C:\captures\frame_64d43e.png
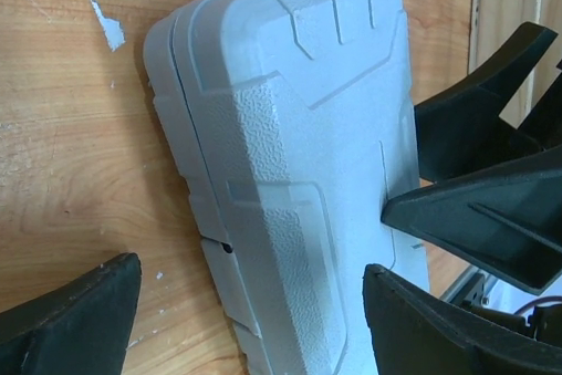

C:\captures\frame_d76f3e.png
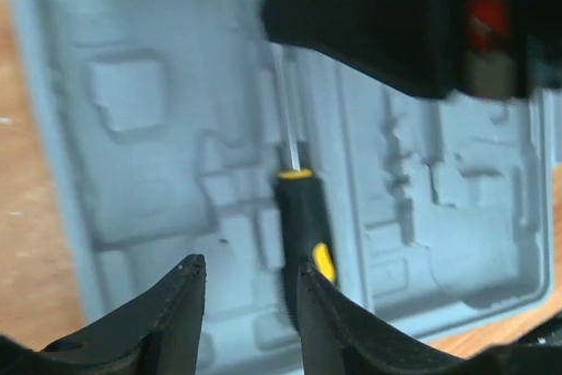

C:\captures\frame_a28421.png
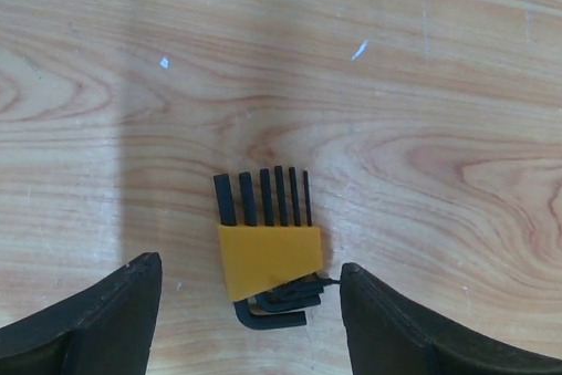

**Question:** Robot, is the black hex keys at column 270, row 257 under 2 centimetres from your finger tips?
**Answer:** Yes.

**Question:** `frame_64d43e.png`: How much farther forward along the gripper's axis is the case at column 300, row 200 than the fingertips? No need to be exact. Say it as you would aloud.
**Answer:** One centimetre.

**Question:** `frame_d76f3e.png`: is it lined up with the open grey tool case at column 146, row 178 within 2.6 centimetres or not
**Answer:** No.

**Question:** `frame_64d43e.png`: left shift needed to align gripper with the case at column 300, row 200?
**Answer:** No.

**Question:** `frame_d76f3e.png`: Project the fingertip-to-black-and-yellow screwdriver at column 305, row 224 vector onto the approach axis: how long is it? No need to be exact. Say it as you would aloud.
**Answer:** Four centimetres.

